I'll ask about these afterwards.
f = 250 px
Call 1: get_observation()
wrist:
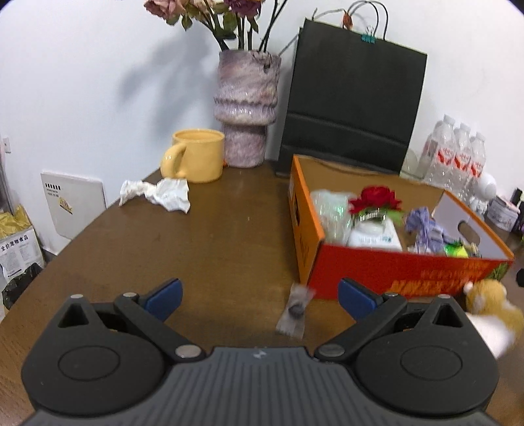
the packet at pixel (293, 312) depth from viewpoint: 20.3 cm
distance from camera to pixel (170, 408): 3.7 cm
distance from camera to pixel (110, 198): 72.9 cm
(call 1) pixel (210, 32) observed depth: 44.7 cm
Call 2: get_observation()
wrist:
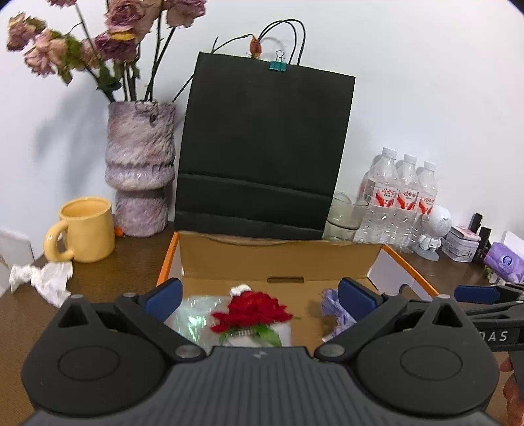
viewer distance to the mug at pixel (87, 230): 29.4 cm
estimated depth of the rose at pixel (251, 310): 17.3 cm
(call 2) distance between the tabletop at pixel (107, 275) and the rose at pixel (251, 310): 24.9 cm
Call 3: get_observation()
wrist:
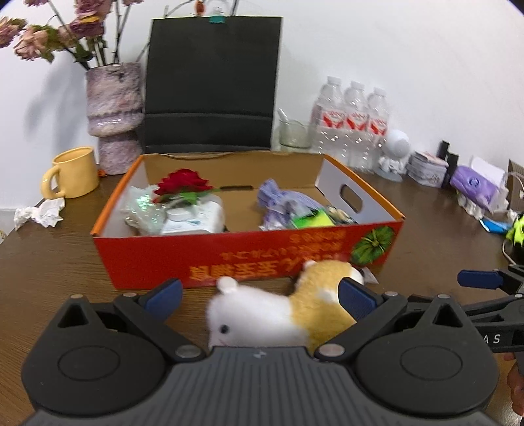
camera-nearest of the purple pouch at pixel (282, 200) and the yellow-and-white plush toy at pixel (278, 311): the yellow-and-white plush toy
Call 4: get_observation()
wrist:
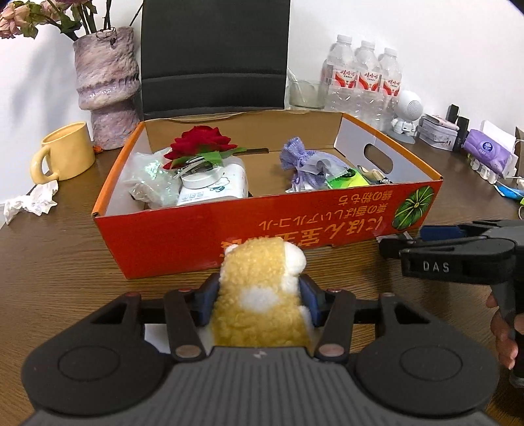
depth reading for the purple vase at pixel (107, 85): 32.0 cm
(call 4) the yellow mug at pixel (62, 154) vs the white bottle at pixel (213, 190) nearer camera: the white bottle
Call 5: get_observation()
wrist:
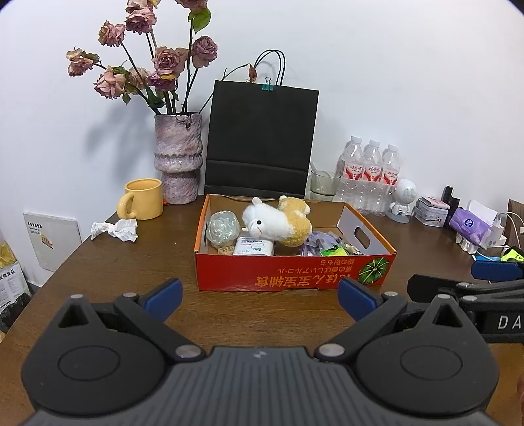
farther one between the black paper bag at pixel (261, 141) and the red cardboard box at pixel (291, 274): the black paper bag
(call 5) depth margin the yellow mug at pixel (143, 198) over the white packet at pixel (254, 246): 11.6 cm
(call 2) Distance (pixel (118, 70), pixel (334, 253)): 43.8 cm
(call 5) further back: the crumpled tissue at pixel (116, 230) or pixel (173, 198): pixel (173, 198)
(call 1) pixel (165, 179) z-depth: 35.5 cm
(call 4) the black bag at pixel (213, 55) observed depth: 33.6 cm
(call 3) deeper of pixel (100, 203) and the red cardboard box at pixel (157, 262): pixel (100, 203)
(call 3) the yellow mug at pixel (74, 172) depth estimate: 34.7 cm
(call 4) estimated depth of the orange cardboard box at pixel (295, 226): 18.9 cm
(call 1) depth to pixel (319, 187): 40.2 cm
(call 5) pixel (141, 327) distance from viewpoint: 6.7 cm
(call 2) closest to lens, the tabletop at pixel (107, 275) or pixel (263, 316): pixel (263, 316)
